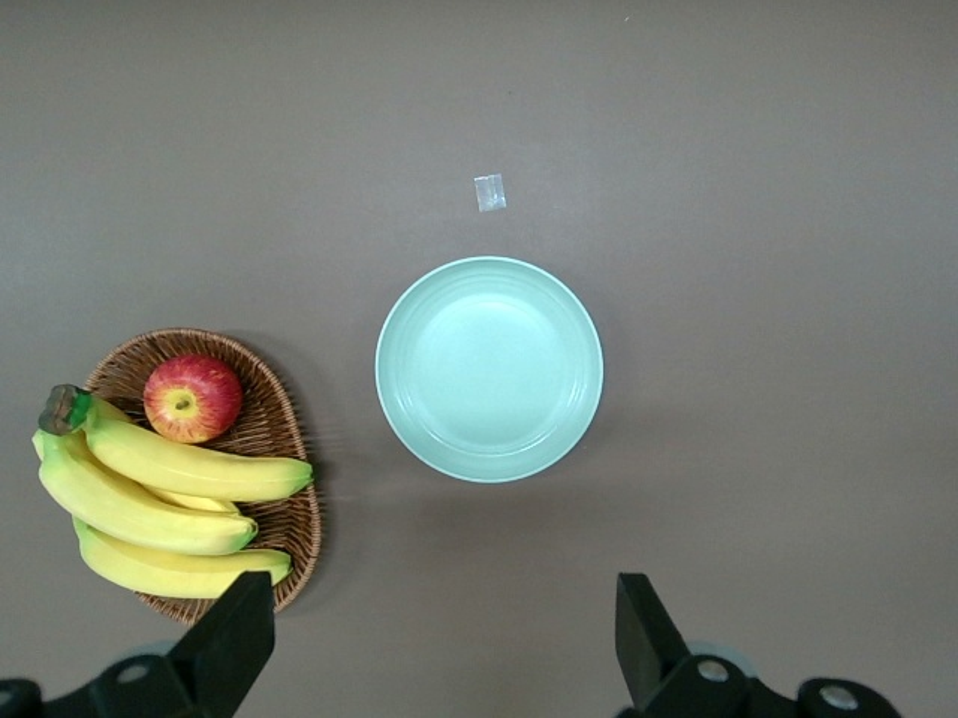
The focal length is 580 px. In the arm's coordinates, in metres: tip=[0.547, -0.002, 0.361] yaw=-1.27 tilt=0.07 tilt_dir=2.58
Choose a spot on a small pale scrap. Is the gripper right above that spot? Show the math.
Small pale scrap: at (490, 192)
Spot straight below the gripper: (493, 381)
Offset right in the image ~ 0.000 m
Offset up in the image ~ 0.166 m
Image right, in the arm's axes = (cos(yaw), sin(yaw)) = (cos(-1.27), sin(-1.27)) = (0.296, -0.955)
Image up, in the arm's axes = (-sin(yaw), cos(yaw)) = (0.955, 0.296)
Move = offset right * image right + offset up * image up = 0.000 * (0.296, -0.955) + 0.166 * (0.955, 0.296) = (0.159, 0.049) m
Goal = tip + move = (0.547, -0.002) + (0.159, 0.049) = (0.706, 0.047) m
Length of the move = sqrt(0.159**2 + 0.049**2) = 0.166 m
Lined up (within 0.02 m)? 0.166 >= 0.02, so no
